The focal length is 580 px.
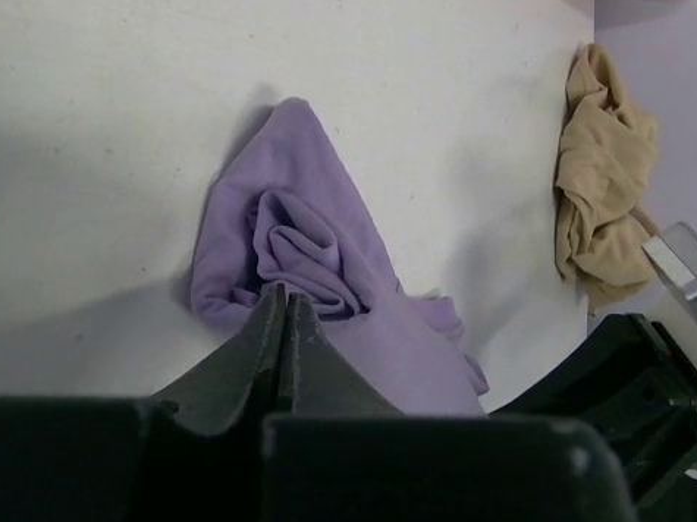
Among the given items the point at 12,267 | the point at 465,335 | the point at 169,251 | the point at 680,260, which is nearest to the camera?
the point at 12,267

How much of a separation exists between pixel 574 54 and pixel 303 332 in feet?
1.99

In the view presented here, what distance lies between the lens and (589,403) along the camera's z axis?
0.32 m

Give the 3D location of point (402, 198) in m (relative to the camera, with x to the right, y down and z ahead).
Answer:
(0.030, -0.035, 0.321)

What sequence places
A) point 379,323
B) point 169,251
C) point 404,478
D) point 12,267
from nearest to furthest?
point 404,478 → point 12,267 → point 169,251 → point 379,323

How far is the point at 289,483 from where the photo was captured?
0.104 feet

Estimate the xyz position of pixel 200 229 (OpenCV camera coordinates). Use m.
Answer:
(-0.052, -0.011, 0.199)

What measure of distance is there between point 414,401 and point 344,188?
9.7 centimetres

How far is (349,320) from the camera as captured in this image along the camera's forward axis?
0.22m

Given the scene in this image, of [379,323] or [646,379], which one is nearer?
[379,323]

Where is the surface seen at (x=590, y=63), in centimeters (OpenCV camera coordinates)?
(25.1, -20.5, 60.2)

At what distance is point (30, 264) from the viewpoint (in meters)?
0.15

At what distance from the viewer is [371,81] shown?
0.28 meters

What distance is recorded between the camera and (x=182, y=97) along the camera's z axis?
7.36 inches

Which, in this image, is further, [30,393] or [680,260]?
[680,260]

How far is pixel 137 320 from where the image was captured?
0.18m

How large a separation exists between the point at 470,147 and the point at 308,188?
0.677 ft

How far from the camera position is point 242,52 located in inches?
8.19

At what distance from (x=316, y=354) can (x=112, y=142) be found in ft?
0.35

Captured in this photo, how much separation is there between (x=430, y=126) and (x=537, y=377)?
33.8 cm

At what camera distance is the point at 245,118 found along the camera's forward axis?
0.698 feet

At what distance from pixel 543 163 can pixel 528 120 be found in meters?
0.06
